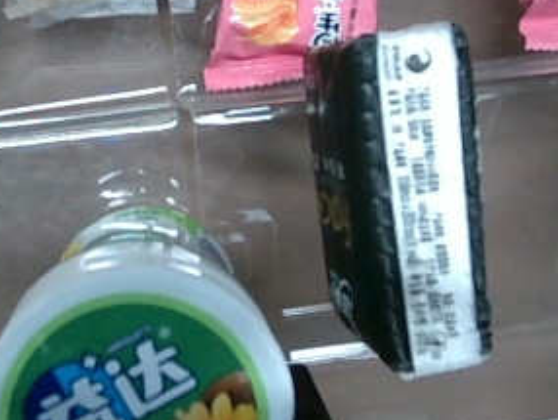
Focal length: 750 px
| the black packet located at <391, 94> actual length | 2.9 inches |
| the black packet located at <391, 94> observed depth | 6.2 inches |
